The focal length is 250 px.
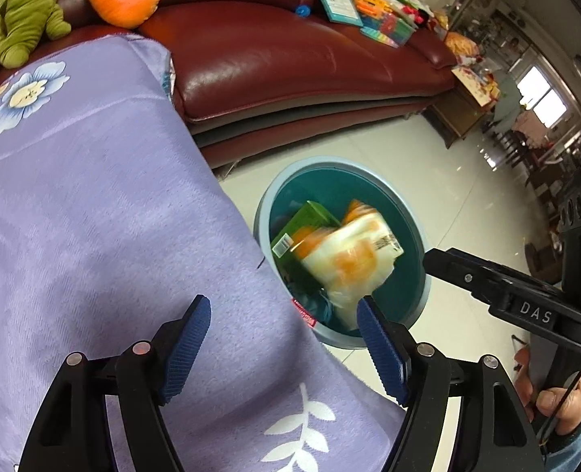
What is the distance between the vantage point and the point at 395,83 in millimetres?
724

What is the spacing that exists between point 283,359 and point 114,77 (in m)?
0.307

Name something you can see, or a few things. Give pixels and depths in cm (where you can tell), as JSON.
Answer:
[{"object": "red tag", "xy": [304, 316]}, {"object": "green carton", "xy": [303, 221], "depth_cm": 33.2}, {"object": "purple flowered blanket", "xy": [86, 216], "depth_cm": 12.0}]

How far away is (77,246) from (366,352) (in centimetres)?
74.5

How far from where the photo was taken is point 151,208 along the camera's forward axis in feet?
0.460

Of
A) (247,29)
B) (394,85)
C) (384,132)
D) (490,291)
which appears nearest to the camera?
(490,291)

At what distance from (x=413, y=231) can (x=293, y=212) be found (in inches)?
6.72

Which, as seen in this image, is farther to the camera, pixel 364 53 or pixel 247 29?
pixel 364 53

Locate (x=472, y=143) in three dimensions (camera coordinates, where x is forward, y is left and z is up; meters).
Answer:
(1.869, -1.835, 0.922)

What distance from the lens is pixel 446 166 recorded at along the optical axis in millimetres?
1343

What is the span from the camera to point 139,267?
12.4 centimetres

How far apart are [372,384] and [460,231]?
0.922 metres

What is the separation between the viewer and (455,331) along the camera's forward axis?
2.668 ft

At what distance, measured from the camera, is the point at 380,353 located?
0.087m

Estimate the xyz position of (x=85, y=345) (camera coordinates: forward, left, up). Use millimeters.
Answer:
(93, 114, -62)

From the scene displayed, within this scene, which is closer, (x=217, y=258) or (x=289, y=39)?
(x=217, y=258)

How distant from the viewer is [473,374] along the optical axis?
61mm

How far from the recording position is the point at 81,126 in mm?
142
